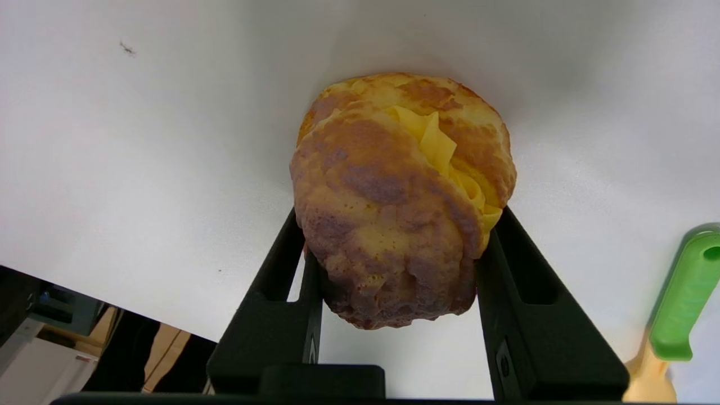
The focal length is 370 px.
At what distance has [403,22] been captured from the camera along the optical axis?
0.323ft

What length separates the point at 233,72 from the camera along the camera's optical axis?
0.12 meters

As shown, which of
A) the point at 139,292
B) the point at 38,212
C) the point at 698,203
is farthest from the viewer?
the point at 139,292

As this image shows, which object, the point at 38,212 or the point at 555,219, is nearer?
the point at 555,219

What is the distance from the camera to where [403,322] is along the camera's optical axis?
10.8 cm

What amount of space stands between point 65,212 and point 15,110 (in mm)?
58

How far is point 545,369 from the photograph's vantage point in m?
0.07

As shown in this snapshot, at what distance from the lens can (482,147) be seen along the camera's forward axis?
0.318 ft

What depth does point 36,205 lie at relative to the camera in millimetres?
174

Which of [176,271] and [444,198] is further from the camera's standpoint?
[176,271]

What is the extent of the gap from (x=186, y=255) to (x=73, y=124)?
0.257 ft

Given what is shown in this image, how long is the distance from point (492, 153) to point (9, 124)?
0.18 m

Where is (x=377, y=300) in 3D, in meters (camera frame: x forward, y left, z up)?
(0.099, -0.004, -0.026)

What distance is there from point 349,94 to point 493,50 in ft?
0.14

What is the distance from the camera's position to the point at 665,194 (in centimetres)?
12.5

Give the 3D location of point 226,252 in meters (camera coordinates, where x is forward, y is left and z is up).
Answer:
(0.181, 0.068, -0.024)

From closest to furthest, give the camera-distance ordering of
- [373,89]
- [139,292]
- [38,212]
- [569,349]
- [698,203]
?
[569,349] < [373,89] < [698,203] < [38,212] < [139,292]

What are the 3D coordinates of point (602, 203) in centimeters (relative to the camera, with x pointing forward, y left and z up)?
(13.1, -8.7, 0.1)

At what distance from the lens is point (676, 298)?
0.493 feet

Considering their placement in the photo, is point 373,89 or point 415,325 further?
point 415,325

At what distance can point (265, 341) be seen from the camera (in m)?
0.08

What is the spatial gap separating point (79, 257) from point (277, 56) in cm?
17.8
